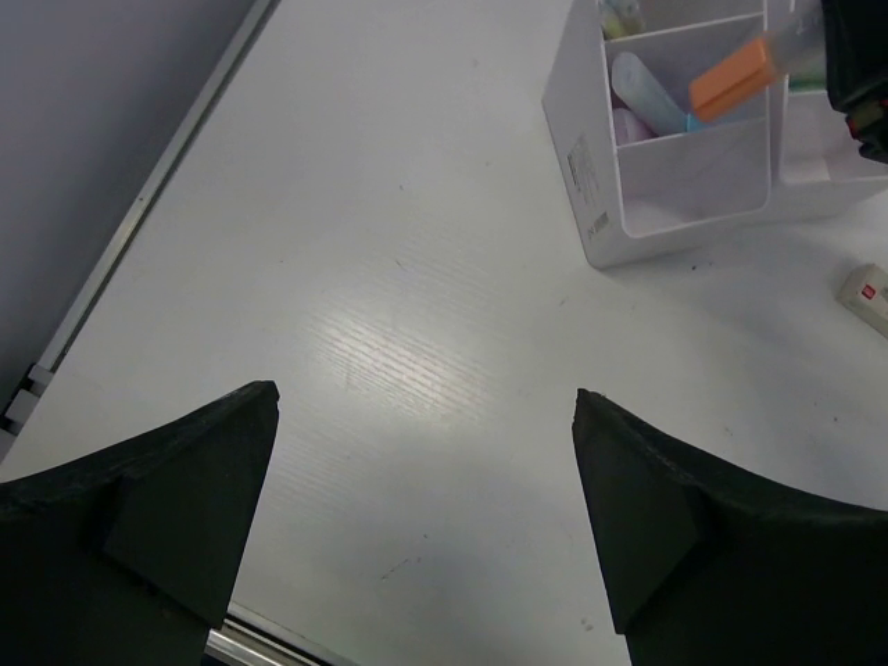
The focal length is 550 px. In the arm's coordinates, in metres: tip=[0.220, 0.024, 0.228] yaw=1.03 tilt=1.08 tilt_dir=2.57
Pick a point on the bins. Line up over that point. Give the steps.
Bins: pixel (666, 207)
Spot straight below the gripper: (414, 426)
Offset right in the image ≈ 0.175 m
Offset up in the image ≈ 0.154 m
Image right, in the arm's axes = (cos(yaw), sin(yaw)) = (cos(1.03), sin(1.03)) = (0.515, 0.857)
Image up, in the arm's axes = (-sin(yaw), cos(yaw)) = (-0.857, 0.515)
Move = offset right * image right + offset up * image up = 0.175 * (0.515, 0.857) + 0.154 * (-0.857, 0.515) = (-0.042, 0.229) m
New position = tip + move = (0.220, 0.024) + (-0.042, 0.229) = (0.178, 0.253) m
Length of the move = sqrt((-0.042)^2 + 0.229^2) = 0.233 m
Lined up before moving (within 0.02 m)? 0.233 >= 0.02, so no
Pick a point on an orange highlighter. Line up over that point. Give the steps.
Orange highlighter: pixel (731, 78)
Spot straight below the gripper: (414, 426)
Offset right in the image ≈ 0.139 m
Offset up in the image ≈ 0.153 m
Image right, in the arm's axes = (cos(yaw), sin(yaw)) = (cos(1.03), sin(1.03)) = (0.515, 0.857)
Image up, in the arm's axes = (-sin(yaw), cos(yaw)) = (-0.857, 0.515)
Move = offset right * image right + offset up * image up = 0.139 * (0.515, 0.857) + 0.153 * (-0.857, 0.515) = (-0.060, 0.198) m
New position = tip + move = (0.220, 0.024) + (-0.060, 0.198) = (0.160, 0.222) m
Length of the move = sqrt((-0.060)^2 + 0.198^2) = 0.207 m
Lined up before moving (within 0.02 m)? 0.207 >= 0.02, so no
